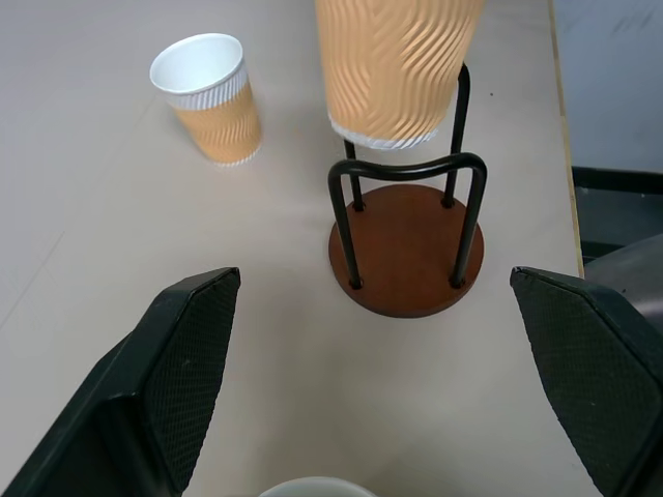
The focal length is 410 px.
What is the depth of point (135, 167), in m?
0.366
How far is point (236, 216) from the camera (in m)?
0.321
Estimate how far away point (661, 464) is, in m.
0.060
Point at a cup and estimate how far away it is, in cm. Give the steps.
Location: (201, 75)
Edges: (190, 37), (220, 163)
Size in pixels = √((220 − 190)² + (163 − 37)²) = 130 px
Actual size ≈ 9.9 cm
Depth = focal length × actual size ÷ size in pixels = 410 × 9.9 ÷ 130 = 31.2 cm
